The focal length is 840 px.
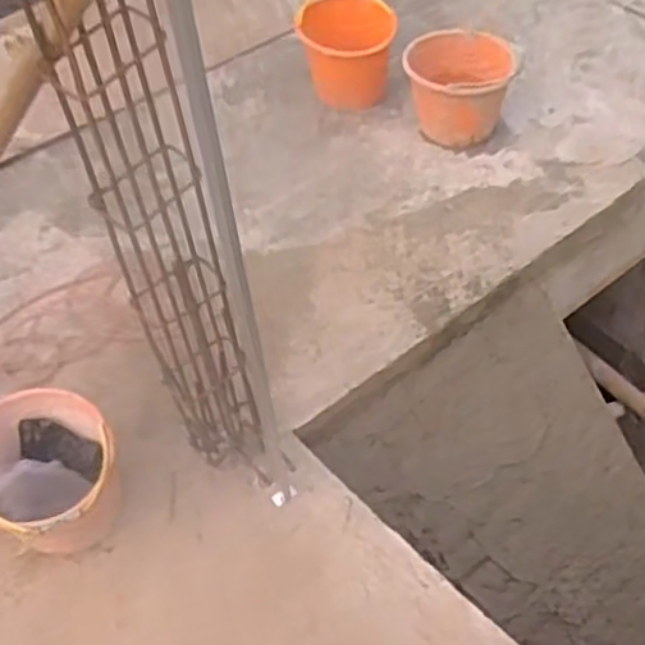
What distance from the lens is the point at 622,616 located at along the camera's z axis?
2.381m

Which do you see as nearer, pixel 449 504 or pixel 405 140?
pixel 449 504

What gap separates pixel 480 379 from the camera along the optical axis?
2.223 metres

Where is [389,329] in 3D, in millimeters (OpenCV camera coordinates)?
(172, 21, 2123)

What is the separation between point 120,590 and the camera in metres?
1.721

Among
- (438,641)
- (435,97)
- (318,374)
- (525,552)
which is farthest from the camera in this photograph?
(435,97)

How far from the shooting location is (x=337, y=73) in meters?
2.688

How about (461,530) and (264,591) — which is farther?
(461,530)

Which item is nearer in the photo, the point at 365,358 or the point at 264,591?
the point at 264,591

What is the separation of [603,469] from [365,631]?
1083 millimetres

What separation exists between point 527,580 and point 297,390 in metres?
0.878

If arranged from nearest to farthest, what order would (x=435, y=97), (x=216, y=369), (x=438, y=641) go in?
1. (x=438, y=641)
2. (x=216, y=369)
3. (x=435, y=97)

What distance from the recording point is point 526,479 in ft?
7.454

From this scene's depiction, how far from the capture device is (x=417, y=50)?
2.516 m

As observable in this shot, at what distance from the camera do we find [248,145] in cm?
281.4

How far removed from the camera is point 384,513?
2092mm

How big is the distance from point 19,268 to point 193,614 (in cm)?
117.7

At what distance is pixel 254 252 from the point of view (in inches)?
90.82

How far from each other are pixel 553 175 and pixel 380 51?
0.646m

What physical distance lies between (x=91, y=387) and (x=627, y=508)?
152.6 cm

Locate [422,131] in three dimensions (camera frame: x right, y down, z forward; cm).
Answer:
(31.0, -56.5, 260.6)

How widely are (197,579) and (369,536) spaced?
356 millimetres

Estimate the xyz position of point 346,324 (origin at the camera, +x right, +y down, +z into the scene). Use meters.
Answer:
(0.064, 0.009, 2.137)
